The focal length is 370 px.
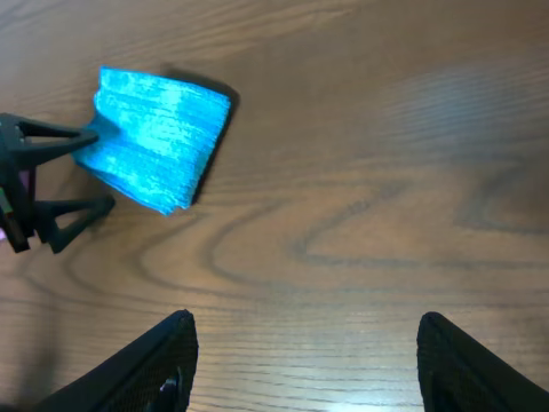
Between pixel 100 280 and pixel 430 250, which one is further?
pixel 100 280

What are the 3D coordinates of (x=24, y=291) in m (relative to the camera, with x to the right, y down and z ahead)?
(-0.310, 0.106, 0.486)

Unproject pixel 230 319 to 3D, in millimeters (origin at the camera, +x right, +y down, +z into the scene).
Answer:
(-38, 100, 332)

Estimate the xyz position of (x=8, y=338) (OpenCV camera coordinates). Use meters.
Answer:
(-0.325, 0.162, 0.480)

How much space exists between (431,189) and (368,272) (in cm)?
8.0

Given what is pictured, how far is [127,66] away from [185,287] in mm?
309

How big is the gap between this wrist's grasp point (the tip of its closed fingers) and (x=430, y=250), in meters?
0.20

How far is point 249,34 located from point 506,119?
0.27 meters

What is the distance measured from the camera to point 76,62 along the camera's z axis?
1.828 feet

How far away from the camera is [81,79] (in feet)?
1.77

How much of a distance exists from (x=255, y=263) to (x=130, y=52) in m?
0.35

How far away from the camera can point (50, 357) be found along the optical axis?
1.422 ft

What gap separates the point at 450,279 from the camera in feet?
0.83

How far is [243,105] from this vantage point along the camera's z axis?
15.11 inches

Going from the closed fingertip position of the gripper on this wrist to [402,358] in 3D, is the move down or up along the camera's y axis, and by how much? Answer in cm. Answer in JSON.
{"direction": "down", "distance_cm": 7.4}

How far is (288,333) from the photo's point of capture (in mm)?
302

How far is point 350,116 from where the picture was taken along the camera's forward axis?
32.1 centimetres

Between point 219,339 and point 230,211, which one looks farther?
point 230,211

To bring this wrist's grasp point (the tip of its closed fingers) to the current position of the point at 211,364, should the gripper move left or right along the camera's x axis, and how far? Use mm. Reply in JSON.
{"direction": "left", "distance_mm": 62}

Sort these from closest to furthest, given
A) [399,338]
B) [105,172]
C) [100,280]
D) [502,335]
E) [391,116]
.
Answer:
[502,335] → [399,338] → [391,116] → [105,172] → [100,280]

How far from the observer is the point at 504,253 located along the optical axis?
240 millimetres

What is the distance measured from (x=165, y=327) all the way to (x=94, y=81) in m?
0.52

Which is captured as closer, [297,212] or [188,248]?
[297,212]

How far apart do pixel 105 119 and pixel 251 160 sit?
16.4 centimetres

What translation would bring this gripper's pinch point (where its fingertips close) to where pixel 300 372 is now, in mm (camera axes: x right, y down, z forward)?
(13, 96, 196)

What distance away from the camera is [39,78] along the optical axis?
0.60 metres

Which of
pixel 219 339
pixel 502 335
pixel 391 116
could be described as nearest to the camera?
pixel 502 335
